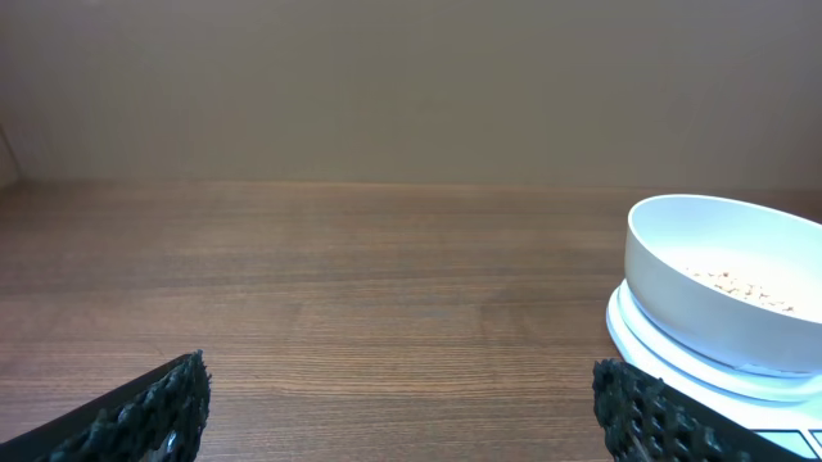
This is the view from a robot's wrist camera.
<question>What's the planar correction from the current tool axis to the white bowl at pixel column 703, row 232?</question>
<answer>Shift 0.255 m right and 0.088 m down.</answer>
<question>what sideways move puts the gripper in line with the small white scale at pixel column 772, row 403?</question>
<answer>0.235 m right, more or less.</answer>
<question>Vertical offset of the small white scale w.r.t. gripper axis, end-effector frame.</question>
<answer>Moving 0.147 m down aligns it.</answer>
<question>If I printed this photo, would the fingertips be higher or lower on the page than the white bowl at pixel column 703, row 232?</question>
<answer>The fingertips are lower in the photo.</answer>
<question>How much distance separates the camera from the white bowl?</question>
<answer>Depth: 0.364 m.</answer>
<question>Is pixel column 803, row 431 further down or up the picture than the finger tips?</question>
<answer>Pixel column 803, row 431 is further down in the picture.</answer>
